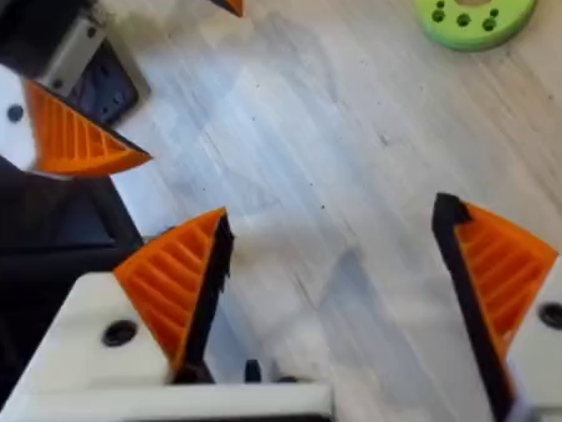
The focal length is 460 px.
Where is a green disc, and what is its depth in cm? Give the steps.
Position in the image: (474, 16)
Edges: (419, 21), (526, 21)
Size in the image = 526 - 419 = 107 px
Physical size ~ 7.9 cm
Depth = focal length * physical size / size in the image = 460 * 7.9 / 107 = 34.0 cm
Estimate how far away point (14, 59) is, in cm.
26.5
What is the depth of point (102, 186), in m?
0.48
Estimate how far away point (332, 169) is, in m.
0.39
